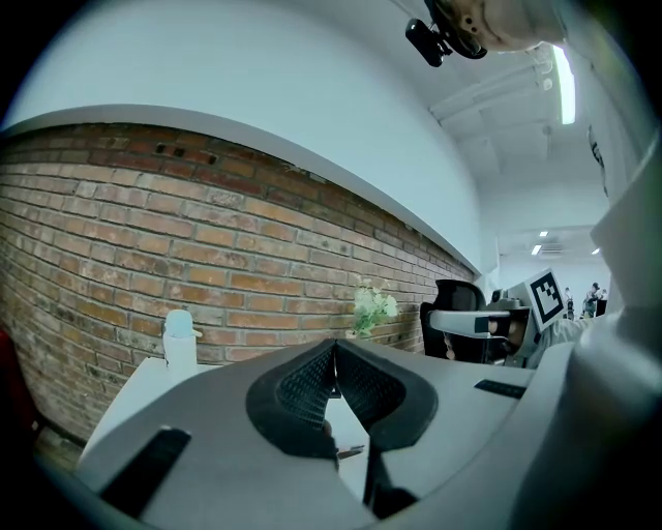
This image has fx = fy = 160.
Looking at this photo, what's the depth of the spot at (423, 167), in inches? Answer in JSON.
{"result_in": 29.9}

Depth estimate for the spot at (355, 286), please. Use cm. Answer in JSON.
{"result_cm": 64.7}

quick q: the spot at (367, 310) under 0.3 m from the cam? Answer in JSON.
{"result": false}

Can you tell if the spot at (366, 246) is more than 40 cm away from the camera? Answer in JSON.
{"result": true}

